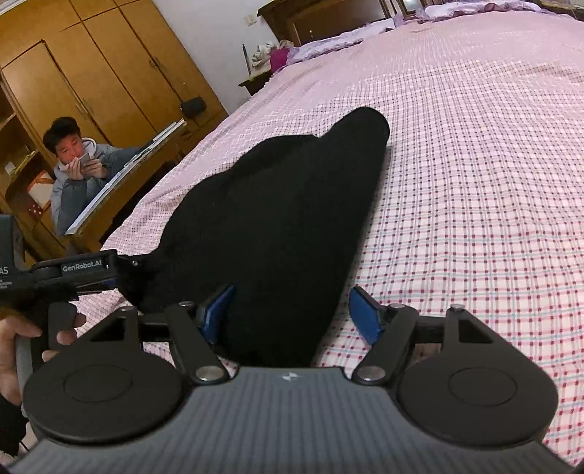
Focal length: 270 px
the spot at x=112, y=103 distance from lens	66.8in
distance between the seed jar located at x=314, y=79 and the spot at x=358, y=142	Not in the image
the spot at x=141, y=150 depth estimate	39.0in
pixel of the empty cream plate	Not in view
